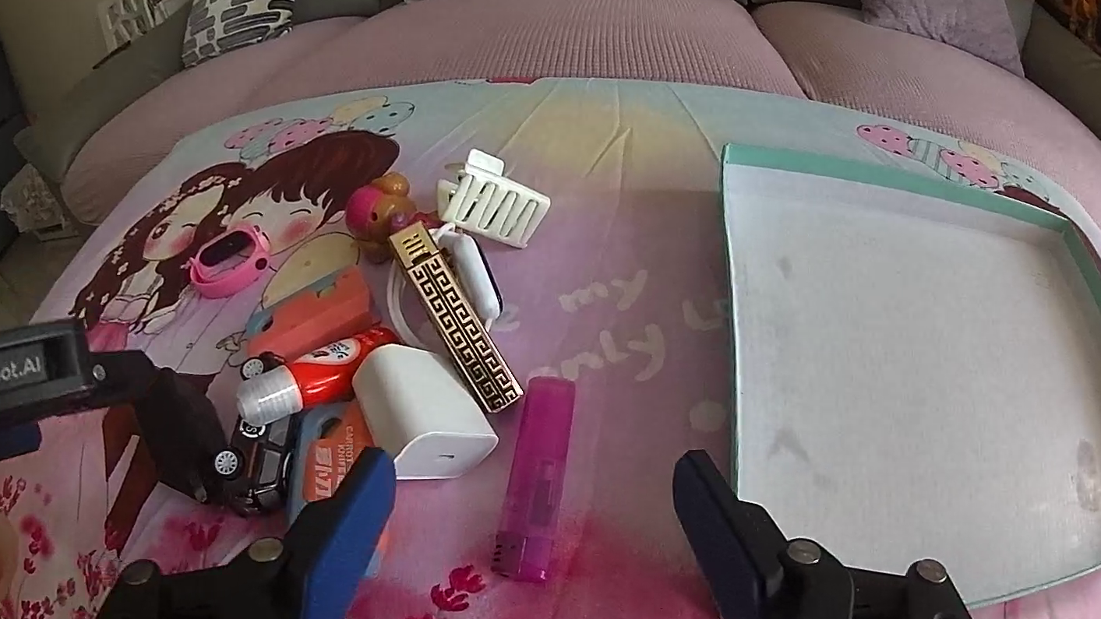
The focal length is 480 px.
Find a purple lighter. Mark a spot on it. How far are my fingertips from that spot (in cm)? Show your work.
Where the fingertips would meet: at (533, 459), depth ≈ 12.9 cm
Purple lighter: at (539, 471), depth ≈ 16.7 cm
Forward = object depth - fingertip depth = 16.7 - 12.9 = 3.8 cm
Right of the fingertips ≈ 0.2 cm
Down from the fingertips ≈ 1.5 cm
Distance = sqrt(forward^2 + right^2 + down^2) = sqrt(3.8^2 + 0.2^2 + 1.5^2) = 4.1 cm
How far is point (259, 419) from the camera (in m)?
0.159
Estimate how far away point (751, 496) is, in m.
0.152
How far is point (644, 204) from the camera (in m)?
0.258
